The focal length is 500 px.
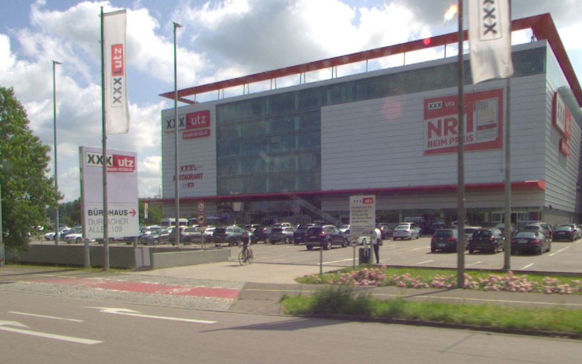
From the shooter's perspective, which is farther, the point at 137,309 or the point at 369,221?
the point at 369,221

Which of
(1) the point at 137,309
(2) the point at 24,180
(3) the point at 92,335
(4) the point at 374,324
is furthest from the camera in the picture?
(2) the point at 24,180

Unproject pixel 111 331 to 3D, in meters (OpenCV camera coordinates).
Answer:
(-3.28, 2.64, 9.21)

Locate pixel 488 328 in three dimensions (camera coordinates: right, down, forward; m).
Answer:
(3.47, 2.44, 8.46)

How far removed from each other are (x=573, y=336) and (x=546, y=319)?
0.67 meters

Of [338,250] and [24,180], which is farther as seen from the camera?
[338,250]

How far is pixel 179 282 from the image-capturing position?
18.4 meters

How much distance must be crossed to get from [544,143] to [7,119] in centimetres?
6158

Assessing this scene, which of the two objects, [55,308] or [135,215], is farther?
[135,215]

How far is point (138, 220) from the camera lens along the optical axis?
26.8 meters

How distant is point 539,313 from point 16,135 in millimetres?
32956

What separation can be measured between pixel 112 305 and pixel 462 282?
9640 millimetres

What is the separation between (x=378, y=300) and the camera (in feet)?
37.1

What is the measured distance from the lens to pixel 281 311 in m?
11.4

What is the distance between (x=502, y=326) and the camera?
27.3 ft

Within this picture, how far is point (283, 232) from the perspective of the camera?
149ft

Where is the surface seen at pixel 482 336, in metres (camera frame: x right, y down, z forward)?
(3.17, 2.45, 7.97)

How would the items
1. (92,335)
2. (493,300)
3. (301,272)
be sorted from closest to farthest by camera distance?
(92,335) < (493,300) < (301,272)

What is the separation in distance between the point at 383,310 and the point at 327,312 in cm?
124

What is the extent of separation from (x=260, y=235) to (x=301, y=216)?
31519 millimetres

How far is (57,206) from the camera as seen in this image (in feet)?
106

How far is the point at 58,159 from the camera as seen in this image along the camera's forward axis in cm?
3862

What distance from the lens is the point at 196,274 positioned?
68.2ft
